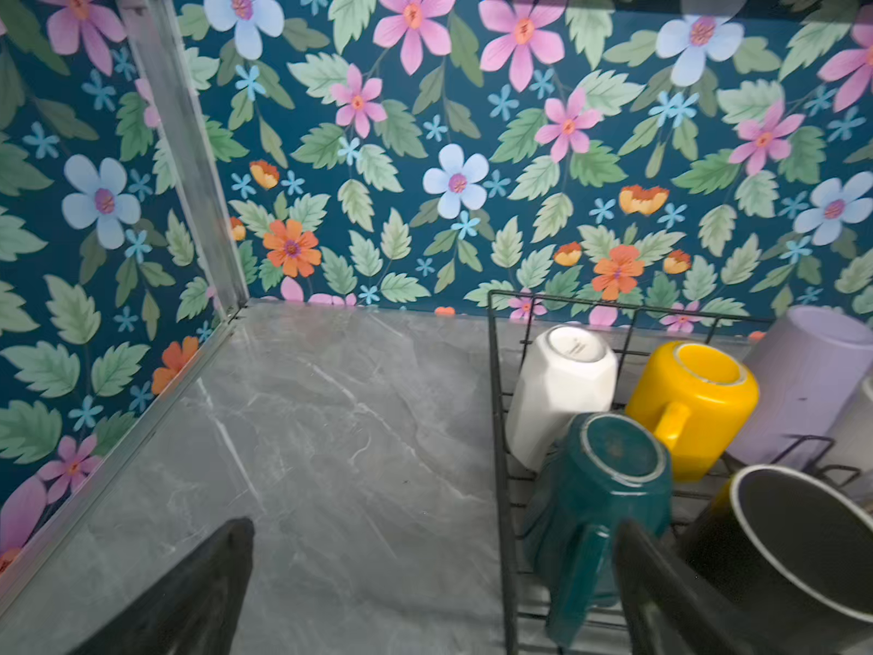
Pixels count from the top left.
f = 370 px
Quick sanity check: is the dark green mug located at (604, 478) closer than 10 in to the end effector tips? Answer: yes
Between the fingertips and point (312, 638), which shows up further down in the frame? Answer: In the frame, point (312, 638) appears further down.
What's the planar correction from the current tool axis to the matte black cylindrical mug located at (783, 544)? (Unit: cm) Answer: The sideways and vertical offset from the gripper's axis to the matte black cylindrical mug located at (783, 544) is 22.9 cm to the right and 13.3 cm down.
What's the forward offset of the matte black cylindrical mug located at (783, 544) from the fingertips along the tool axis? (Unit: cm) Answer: Around 8.9 cm to go.
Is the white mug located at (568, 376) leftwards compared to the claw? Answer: no
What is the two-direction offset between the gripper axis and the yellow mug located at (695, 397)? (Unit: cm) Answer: The sideways and vertical offset from the gripper's axis to the yellow mug located at (695, 397) is 20.9 cm to the right and 8.2 cm down.
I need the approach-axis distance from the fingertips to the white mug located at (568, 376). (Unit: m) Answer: About 0.172 m along the axis.
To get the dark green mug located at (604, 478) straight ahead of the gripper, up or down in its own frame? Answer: To aim directly at the dark green mug located at (604, 478), the end effector must shift, in its own frame, down.
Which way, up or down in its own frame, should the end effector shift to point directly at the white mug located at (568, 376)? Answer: In the gripper frame, pointing straight at the white mug located at (568, 376) requires the gripper to move down.
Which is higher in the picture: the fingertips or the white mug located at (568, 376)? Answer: The white mug located at (568, 376) is higher in the picture.
